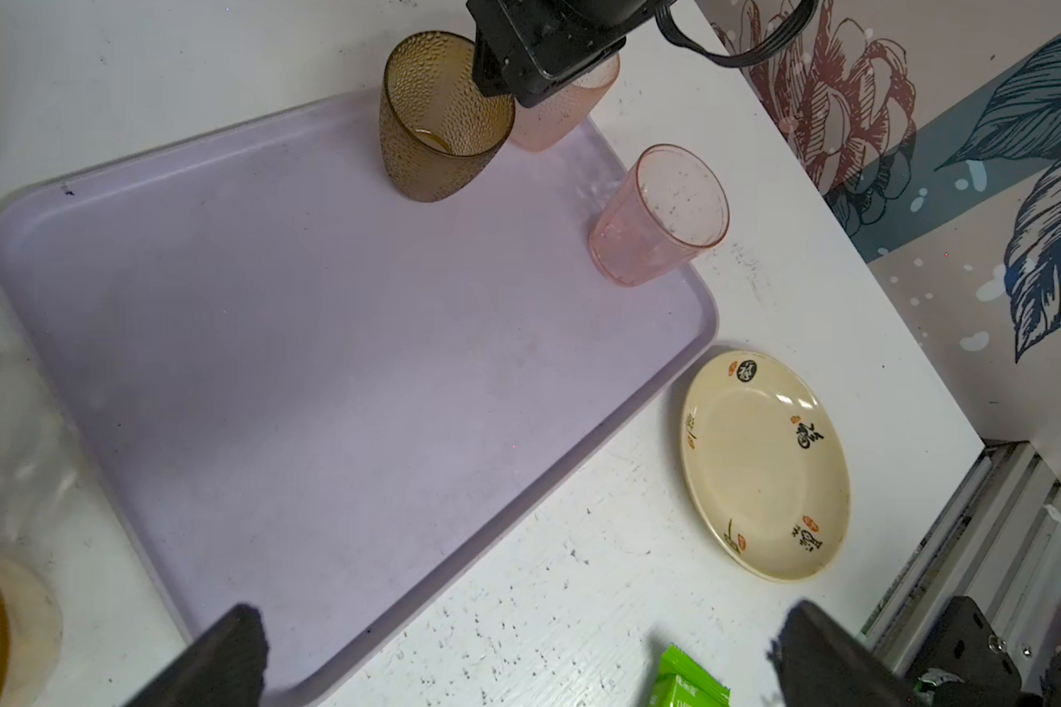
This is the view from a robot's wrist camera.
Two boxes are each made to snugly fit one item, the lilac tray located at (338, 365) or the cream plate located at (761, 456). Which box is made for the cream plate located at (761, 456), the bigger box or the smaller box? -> the smaller box
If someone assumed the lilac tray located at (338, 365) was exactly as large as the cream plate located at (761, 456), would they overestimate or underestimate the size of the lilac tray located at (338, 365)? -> underestimate
